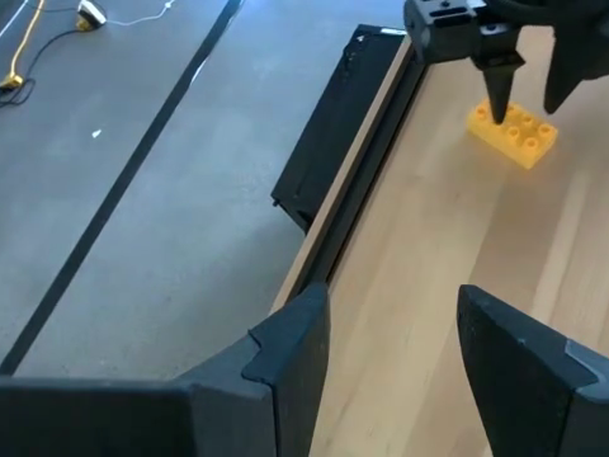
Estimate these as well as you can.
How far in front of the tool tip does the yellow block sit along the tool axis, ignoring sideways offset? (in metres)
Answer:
0.241 metres
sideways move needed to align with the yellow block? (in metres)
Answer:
0.124 metres right
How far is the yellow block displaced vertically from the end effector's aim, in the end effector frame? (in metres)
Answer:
0.015 metres up
